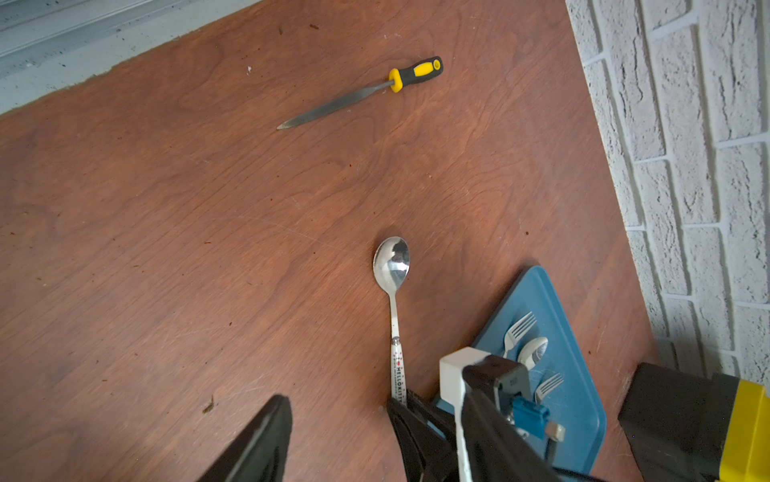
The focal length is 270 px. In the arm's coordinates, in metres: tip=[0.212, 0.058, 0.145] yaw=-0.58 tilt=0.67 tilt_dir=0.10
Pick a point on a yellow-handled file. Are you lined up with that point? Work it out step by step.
Yellow-handled file: at (362, 90)
Going straight down, the gripper lands at: (288, 303)
Offset right in the image: about 0.068 m
Offset up in the image: about 0.169 m
Image right, in the arm's axes = (cos(yaw), sin(yaw)) = (cos(-0.58), sin(-0.58)) = (0.836, -0.548)
Image up, in the arm's axes = (-sin(yaw), cos(yaw)) = (0.548, 0.836)
Move = offset right * image right + offset up * image up = 0.068 * (0.836, -0.548) + 0.169 * (0.548, 0.836) = (0.149, 0.104) m
Target = tip + move = (0.212, 0.058) + (0.149, 0.104) = (0.361, 0.162) m
Distance to move = sqrt(0.149^2 + 0.104^2) = 0.182 m
Lined up (within 0.02 m)? 0.182 >= 0.02, so no
